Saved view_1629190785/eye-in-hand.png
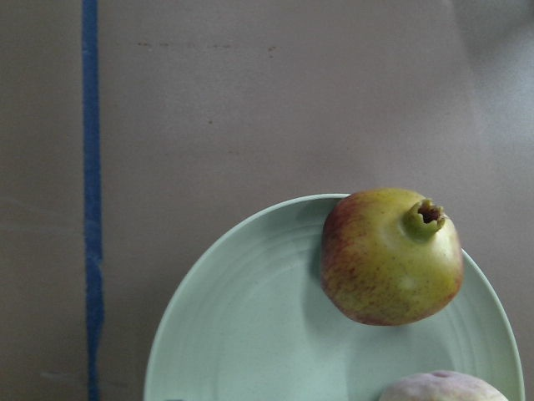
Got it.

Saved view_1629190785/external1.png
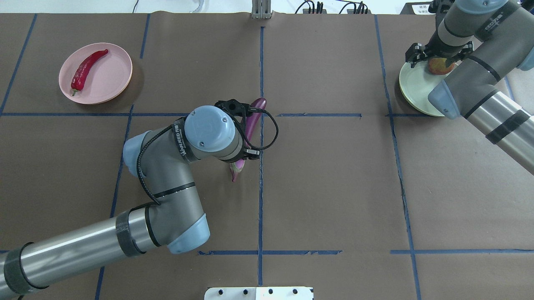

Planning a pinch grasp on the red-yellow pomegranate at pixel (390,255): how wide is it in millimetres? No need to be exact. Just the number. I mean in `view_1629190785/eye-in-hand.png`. 75
